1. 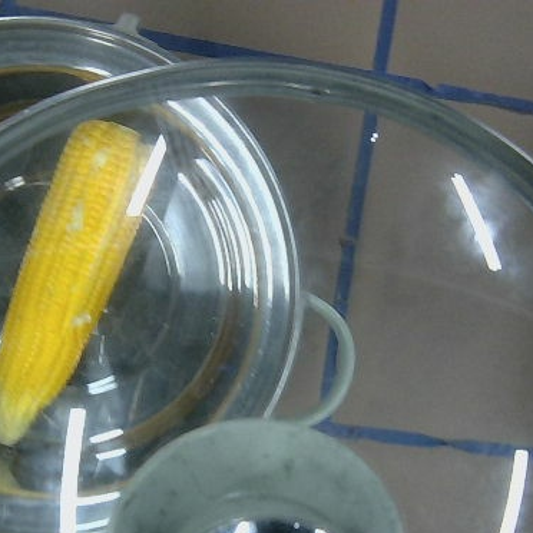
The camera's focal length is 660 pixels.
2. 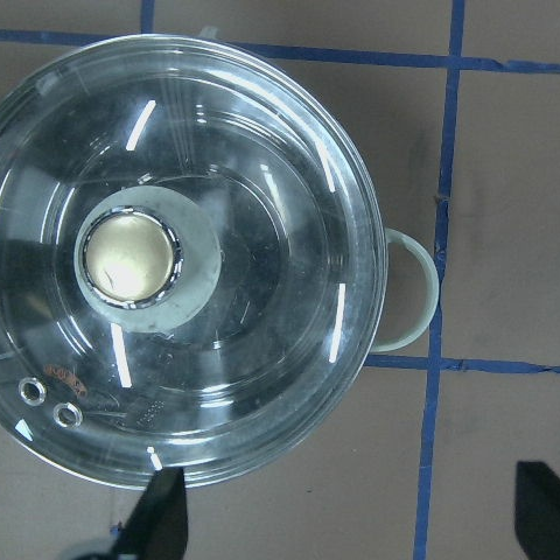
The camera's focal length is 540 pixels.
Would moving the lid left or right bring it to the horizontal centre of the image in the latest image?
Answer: right
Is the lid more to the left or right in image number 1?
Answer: right
